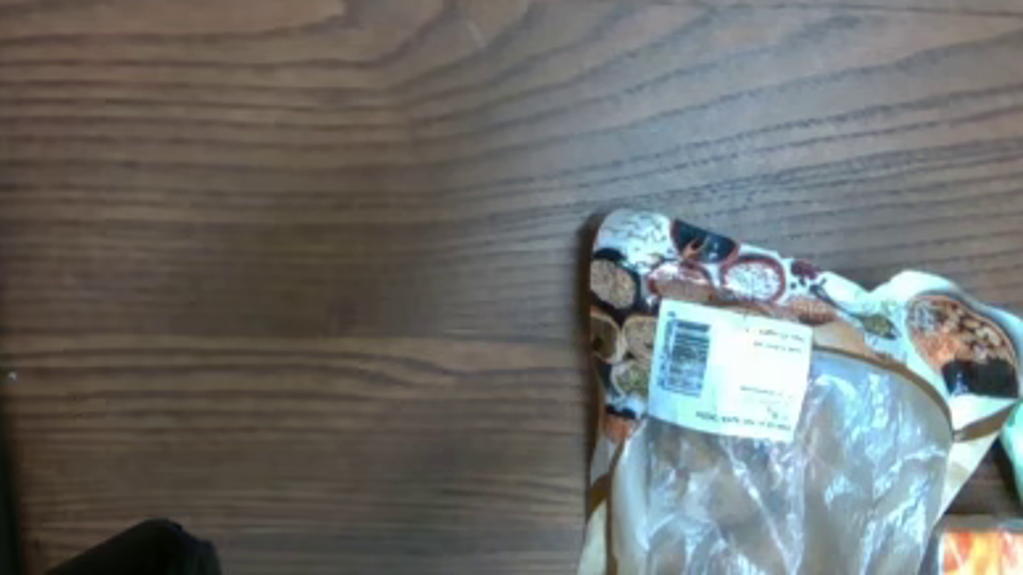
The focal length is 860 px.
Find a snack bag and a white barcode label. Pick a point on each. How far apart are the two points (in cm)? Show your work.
Snack bag: pixel (797, 386), depth ≈ 27.0 cm
White barcode label: pixel (731, 360), depth ≈ 27.0 cm
Gap in the image plane ≈ 2.2 cm
Depth gap = 27.0 - 27.0 = 0.0 cm
Total distance = √(gap in the image plane² + depth gap²) = √(2.2² + 0.0²) = 2.2 cm
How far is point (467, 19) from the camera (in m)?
0.304
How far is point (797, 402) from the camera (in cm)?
27.1
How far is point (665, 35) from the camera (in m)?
0.311
